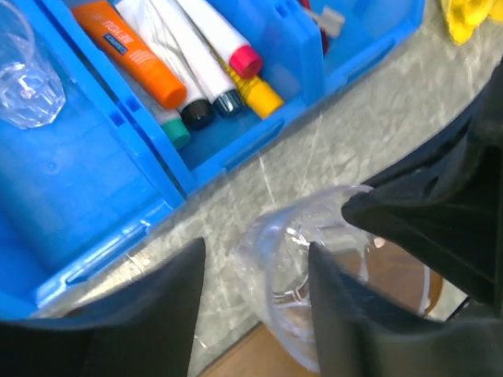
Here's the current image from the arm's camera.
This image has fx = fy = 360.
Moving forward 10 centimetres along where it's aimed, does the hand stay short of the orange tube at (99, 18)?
Yes
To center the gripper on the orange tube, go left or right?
Left
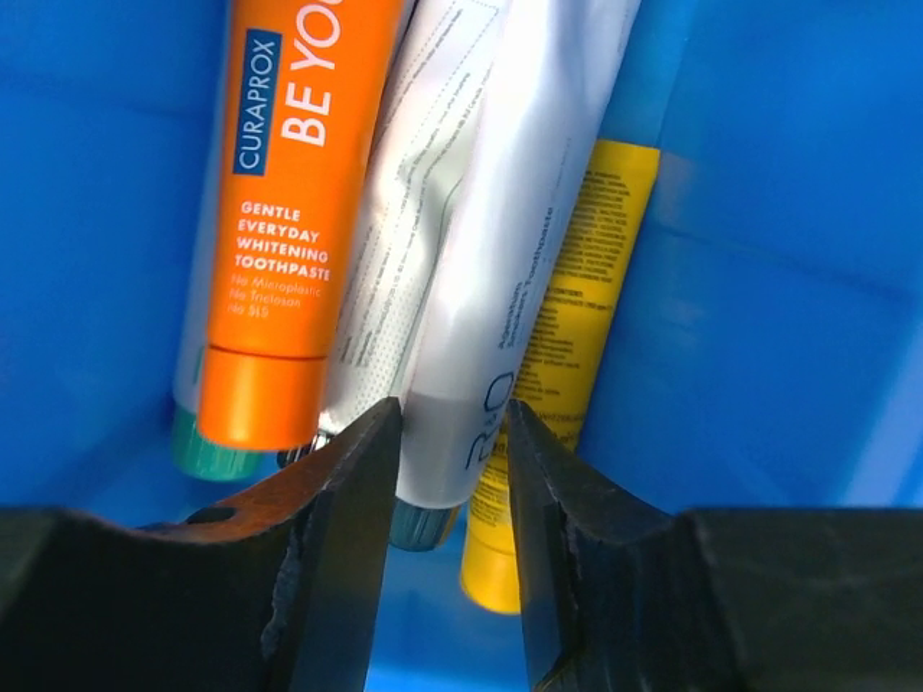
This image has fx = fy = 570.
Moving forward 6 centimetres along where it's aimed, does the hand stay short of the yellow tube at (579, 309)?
No
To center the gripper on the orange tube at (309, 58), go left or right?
Left
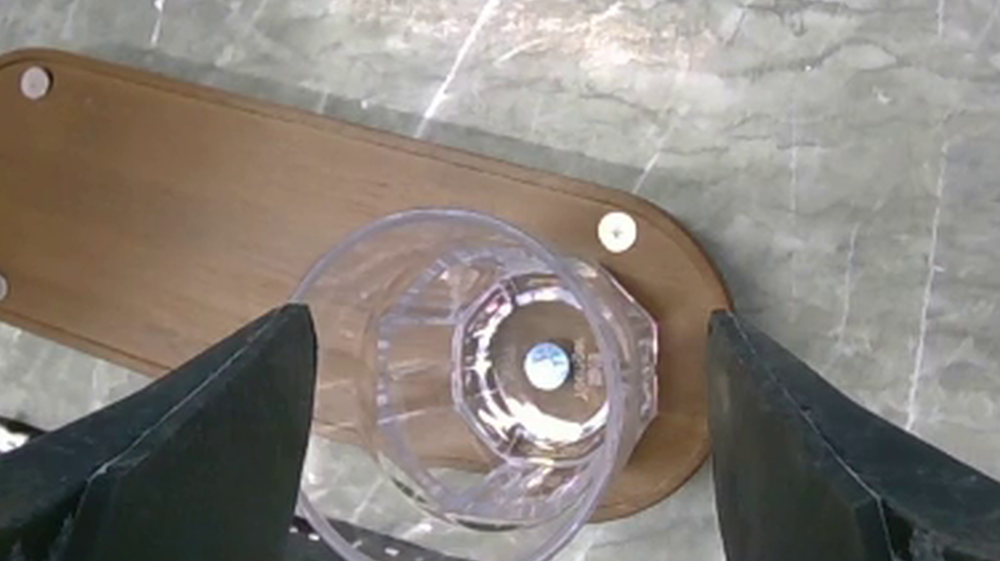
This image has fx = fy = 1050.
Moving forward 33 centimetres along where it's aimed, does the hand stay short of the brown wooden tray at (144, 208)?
No
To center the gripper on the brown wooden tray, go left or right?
Left
